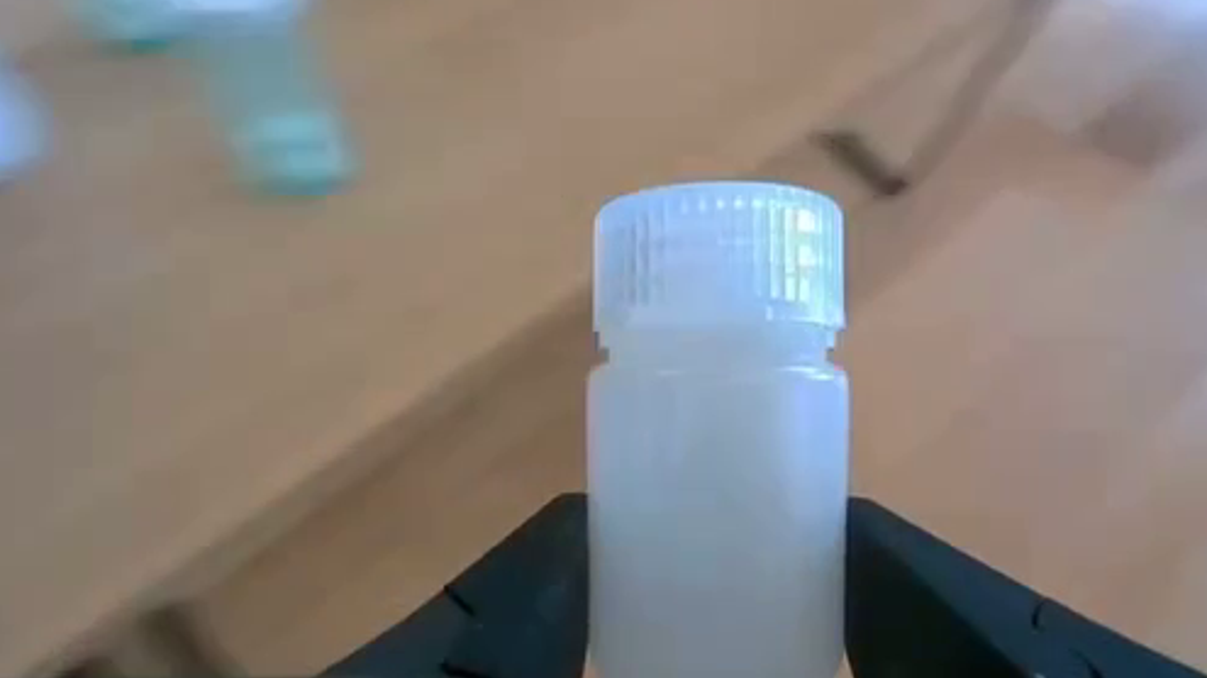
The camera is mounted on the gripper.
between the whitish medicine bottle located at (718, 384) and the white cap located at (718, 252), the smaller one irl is the white cap.
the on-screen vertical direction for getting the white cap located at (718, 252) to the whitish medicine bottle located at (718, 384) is down
